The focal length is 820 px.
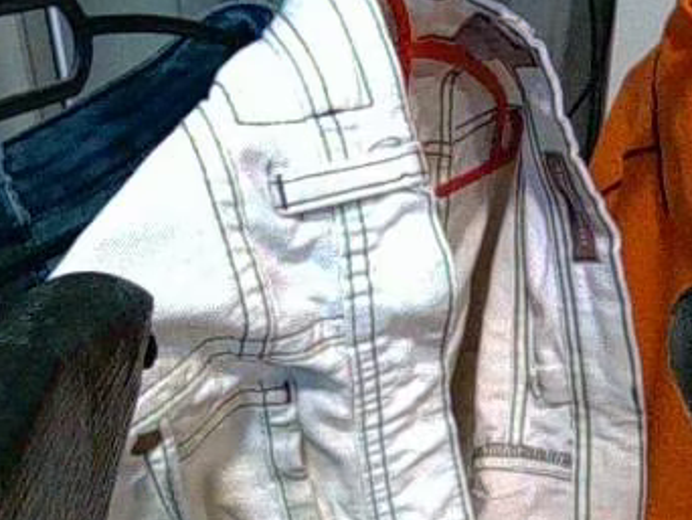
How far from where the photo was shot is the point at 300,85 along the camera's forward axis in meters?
0.24

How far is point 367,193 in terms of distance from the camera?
0.774 feet

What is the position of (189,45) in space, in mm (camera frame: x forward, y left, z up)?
(327, 64, 87)

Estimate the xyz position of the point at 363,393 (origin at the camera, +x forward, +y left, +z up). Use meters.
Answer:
(0.248, -0.005, -0.041)

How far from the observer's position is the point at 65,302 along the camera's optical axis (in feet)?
0.29

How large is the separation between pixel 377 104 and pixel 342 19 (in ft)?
0.10

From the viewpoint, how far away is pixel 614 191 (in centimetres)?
37.7

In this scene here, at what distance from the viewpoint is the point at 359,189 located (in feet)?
0.77

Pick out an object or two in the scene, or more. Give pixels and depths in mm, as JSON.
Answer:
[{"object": "white jeans", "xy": [373, 363], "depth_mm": 246}, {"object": "orange shirt", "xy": [684, 199], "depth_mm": 339}]

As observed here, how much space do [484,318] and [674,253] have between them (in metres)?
0.09

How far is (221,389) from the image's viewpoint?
0.779 feet

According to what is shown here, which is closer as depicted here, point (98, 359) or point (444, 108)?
point (98, 359)

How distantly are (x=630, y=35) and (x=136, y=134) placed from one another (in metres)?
0.68

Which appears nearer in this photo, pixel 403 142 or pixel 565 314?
pixel 403 142

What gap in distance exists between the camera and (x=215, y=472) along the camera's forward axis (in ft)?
0.84

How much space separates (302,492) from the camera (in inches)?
10.31

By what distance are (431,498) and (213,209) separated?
119 mm

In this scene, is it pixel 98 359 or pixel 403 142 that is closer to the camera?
pixel 98 359
